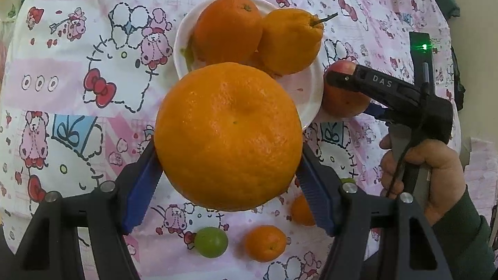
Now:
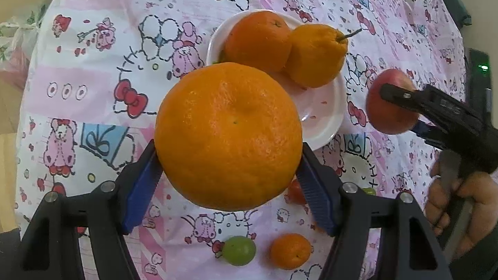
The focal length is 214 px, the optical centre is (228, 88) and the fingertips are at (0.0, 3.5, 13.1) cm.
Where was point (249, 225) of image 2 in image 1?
[221, 216]
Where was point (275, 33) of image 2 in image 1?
[243, 18]
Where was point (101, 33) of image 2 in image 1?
[72, 23]
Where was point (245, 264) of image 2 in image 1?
[218, 255]
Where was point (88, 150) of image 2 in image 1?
[59, 141]
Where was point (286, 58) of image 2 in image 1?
[257, 43]
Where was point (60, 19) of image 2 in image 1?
[34, 11]
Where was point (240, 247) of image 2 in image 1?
[212, 239]
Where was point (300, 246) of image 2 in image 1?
[274, 238]
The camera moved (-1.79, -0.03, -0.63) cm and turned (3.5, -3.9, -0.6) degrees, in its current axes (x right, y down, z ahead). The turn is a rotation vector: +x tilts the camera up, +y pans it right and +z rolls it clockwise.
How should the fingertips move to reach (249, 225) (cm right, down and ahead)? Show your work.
Match in image 1: (221, 216)
Lens distortion: too large to triangulate
Estimated depth ≈ 19.2 cm
Right of the camera ≈ 2.2 cm
Down from the camera ≈ 14.5 cm
From the fingertips = (right, down, depth) - fingertips = (2.2, 14.5, 19.2) - (0.0, 3.5, 13.1) = (2.2, 11.0, 6.1) cm
Would closing now pinch that exact spot? no
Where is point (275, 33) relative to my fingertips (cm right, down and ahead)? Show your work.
Match in image 1: (243, 18)
Lens distortion: small
With the camera's turn undone = (243, 18) rotated by (-3.5, 3.9, 0.6) degrees = (258, 32)
Parallax in x = 258 - 275 = -17 px
Pixels from centre = 258 - 228 = 30 px
Depth = (focal length * move right - pixels from centre * move ahead) / parallax = (214 * (-1.79) - 30 * (-0.63)) / (-17) = (-383.06 - (-18.9)) / (-17) = -364.16 / (-17) = 21.4 cm
Right of the camera ≈ 4.8 cm
Down from the camera ≈ -5.7 cm
From the fingertips = (right, down, depth) - fingertips = (4.8, -5.7, 21.4) - (0.0, 3.5, 13.1) = (4.8, -9.2, 8.3) cm
Would closing now pinch that exact spot? no
